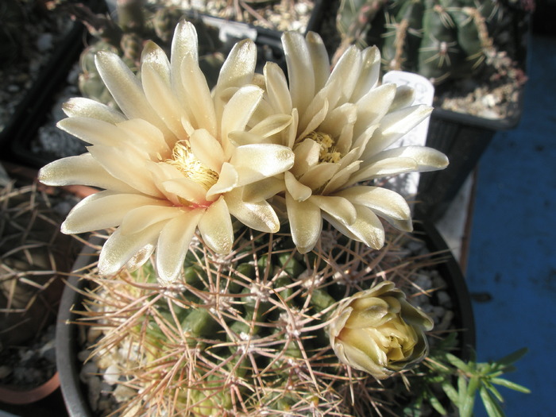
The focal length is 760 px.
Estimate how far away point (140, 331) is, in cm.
20.4
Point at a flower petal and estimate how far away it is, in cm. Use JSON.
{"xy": [104, 210], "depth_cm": 15.3}
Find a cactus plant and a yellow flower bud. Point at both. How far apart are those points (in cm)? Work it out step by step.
Cactus plant: pixel (241, 330), depth ≈ 18.7 cm
Yellow flower bud: pixel (379, 331), depth ≈ 16.2 cm
Offset in the image plane ≈ 3.1 cm
Depth offset = 18.7 − 16.2 = 2.5 cm
Straight-line distance = √(offset in the image plane² + depth offset²) = √(3.1² + 2.5²) = 4.0 cm
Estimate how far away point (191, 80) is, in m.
0.158
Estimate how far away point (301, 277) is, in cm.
18.9
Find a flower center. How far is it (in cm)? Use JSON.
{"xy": [191, 165], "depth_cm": 16.7}
